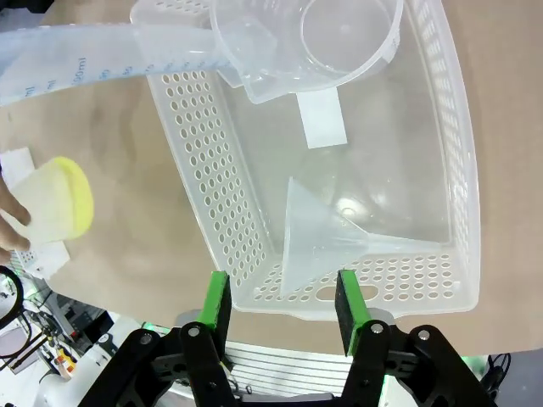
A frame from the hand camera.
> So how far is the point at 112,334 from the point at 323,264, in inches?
Best guess: 30 inches.
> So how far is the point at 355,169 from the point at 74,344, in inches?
Best guess: 89 inches.
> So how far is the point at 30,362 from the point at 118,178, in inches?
Best guess: 161 inches.
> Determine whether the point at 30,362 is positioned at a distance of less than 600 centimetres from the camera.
yes
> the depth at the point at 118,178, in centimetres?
Approximately 40 centimetres.
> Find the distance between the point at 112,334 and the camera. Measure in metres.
About 0.76 metres.
